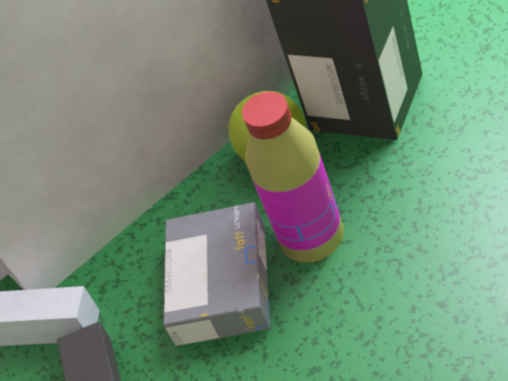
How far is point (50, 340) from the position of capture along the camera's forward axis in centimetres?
82.0

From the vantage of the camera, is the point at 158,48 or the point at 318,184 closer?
the point at 318,184

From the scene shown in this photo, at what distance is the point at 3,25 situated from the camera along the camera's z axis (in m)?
0.712

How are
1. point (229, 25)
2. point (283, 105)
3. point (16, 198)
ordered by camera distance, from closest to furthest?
point (283, 105), point (16, 198), point (229, 25)

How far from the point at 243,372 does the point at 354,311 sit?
0.285ft

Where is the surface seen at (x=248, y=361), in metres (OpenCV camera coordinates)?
(-0.004, 0.117, 0.768)

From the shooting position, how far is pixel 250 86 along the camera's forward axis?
2.920 ft

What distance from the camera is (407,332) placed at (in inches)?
29.50

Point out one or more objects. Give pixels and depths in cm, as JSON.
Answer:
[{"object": "bottle", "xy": [290, 180], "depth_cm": 73.9}]

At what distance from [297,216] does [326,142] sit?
0.126 metres

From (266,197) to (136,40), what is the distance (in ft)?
0.479

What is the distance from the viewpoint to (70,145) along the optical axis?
2.615ft

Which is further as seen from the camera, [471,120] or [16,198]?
[471,120]

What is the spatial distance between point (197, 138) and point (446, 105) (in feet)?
0.641

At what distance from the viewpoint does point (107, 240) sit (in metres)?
0.868

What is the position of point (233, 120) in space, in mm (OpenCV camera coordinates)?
(-15, -53, 851)

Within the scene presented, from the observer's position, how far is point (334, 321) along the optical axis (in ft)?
2.526

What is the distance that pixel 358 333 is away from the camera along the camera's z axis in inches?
29.88
